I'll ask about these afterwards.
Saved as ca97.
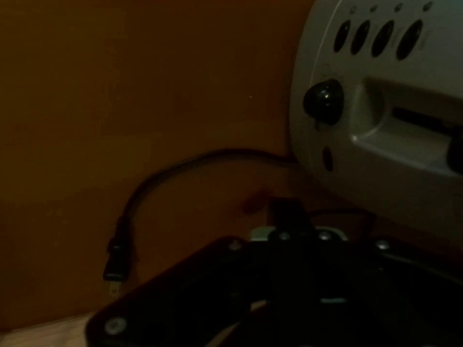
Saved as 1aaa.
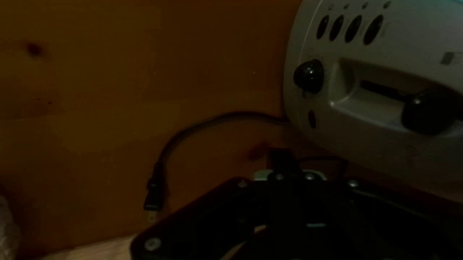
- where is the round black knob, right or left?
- right
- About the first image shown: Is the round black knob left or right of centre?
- right
